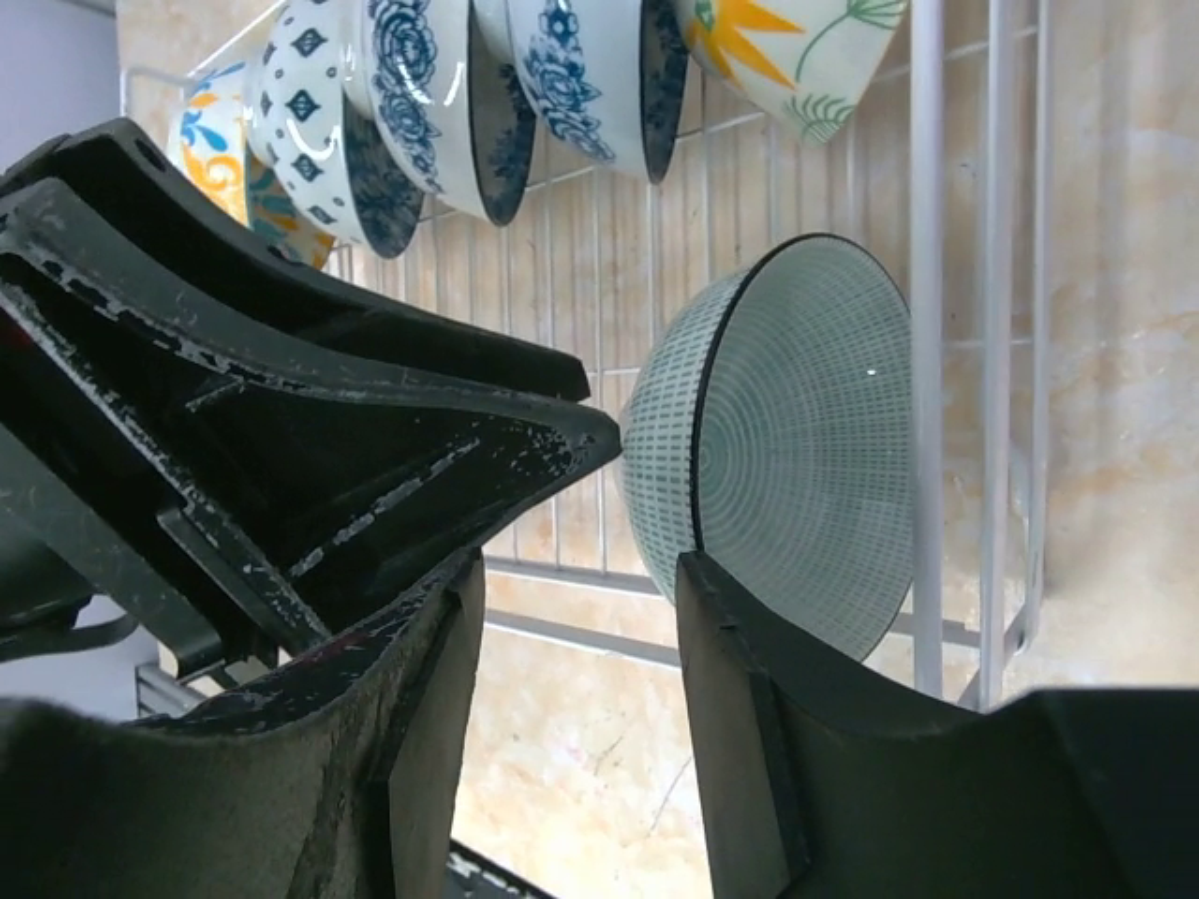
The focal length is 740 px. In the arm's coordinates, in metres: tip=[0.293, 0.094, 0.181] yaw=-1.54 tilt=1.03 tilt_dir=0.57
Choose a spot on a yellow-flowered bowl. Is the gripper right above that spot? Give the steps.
Yellow-flowered bowl: at (207, 148)
Going straight down, the gripper lands at: (761, 519)
Offset right in the picture ≈ -0.250 m
Offset up in the picture ≈ 0.148 m
Picture right, in the arm's axes = (cos(yaw), sin(yaw)) = (cos(-1.54), sin(-1.54)) = (0.031, -1.000)
Picture up, in the arm's axes = (-sin(yaw), cos(yaw)) = (1.000, 0.031)
Move = offset right × picture right + offset up × picture up = -0.250 × (0.031, -1.000) + 0.148 × (1.000, 0.031) = (0.140, 0.255) m
Target = tip + move = (0.293, 0.094) + (0.140, 0.255) = (0.433, 0.349) m
Length of the move = √(0.140² + 0.255²) = 0.291 m
Lined up (within 0.02 m)? 0.291 ≥ 0.02, so no
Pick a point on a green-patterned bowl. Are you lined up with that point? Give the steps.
Green-patterned bowl: at (769, 459)
Going straight down, the gripper lands at: (761, 519)
Offset right in the picture ≈ -0.001 m
Offset up in the picture ≈ 0.017 m
Picture right, in the arm's axes = (cos(yaw), sin(yaw)) = (cos(-1.54), sin(-1.54)) = (0.031, -1.000)
Picture up, in the arm's axes = (-sin(yaw), cos(yaw)) = (1.000, 0.031)
Move = offset right × picture right + offset up × picture up = -0.001 × (0.031, -1.000) + 0.017 × (1.000, 0.031) = (0.017, 0.002) m
Target = tip + move = (0.293, 0.094) + (0.017, 0.002) = (0.310, 0.096) m
Length of the move = √(0.017² + 0.002²) = 0.017 m
Lined up (within 0.02 m)? 0.017 < 0.02, so yes
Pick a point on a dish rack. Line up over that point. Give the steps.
Dish rack: at (555, 266)
Going straight down, the gripper lands at: (761, 519)
Offset right in the picture ≈ -0.163 m
Offset up in the picture ≈ 0.106 m
Picture right, in the arm's axes = (cos(yaw), sin(yaw)) = (cos(-1.54), sin(-1.54)) = (0.031, -1.000)
Picture up, in the arm's axes = (-sin(yaw), cos(yaw)) = (1.000, 0.031)
Move = offset right × picture right + offset up × picture up = -0.163 × (0.031, -1.000) + 0.106 × (1.000, 0.031) = (0.101, 0.166) m
Target = tip + move = (0.293, 0.094) + (0.101, 0.166) = (0.394, 0.260) m
Length of the move = √(0.101² + 0.166²) = 0.194 m
Lined up to begin with (within 0.02 m)? 0.194 ≥ 0.02, so no
